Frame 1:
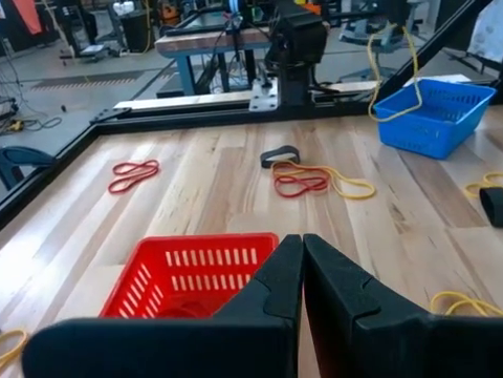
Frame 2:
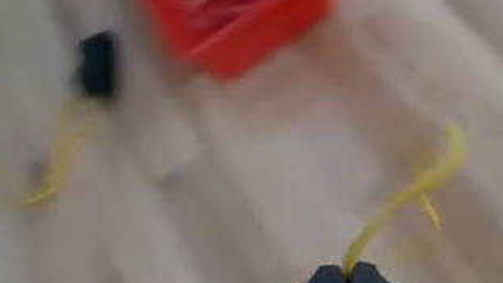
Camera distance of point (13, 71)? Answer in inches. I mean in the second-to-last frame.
The camera is 186.7 inches from point (13, 71).
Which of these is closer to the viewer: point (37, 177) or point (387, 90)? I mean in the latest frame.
Point (387, 90).
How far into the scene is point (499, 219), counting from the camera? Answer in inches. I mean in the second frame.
I'd estimate 10.5 inches.
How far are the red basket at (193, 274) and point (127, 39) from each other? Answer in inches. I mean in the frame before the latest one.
The distance is about 231.9 inches.
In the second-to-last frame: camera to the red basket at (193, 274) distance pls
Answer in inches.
It's roughly 11.2 inches from the lens.
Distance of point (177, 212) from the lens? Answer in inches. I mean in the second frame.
Point (177, 212) sits about 13.1 inches away.
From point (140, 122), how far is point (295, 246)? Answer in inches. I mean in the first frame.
They're about 23.2 inches apart.
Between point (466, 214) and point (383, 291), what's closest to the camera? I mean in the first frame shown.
Point (383, 291) is closer to the camera.
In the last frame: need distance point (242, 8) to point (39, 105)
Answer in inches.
roughly 6.6 inches
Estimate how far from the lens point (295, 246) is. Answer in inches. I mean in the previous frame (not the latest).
The camera is 3.7 inches from point (295, 246).
